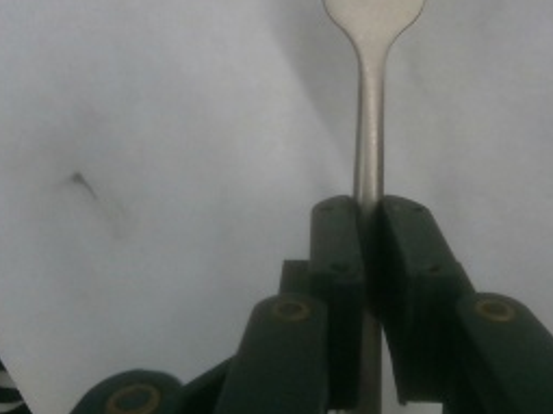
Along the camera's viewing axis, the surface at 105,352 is 143 millimeters out.
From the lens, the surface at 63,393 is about 145 millimeters away.
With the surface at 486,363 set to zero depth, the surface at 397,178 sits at 79 millimeters.
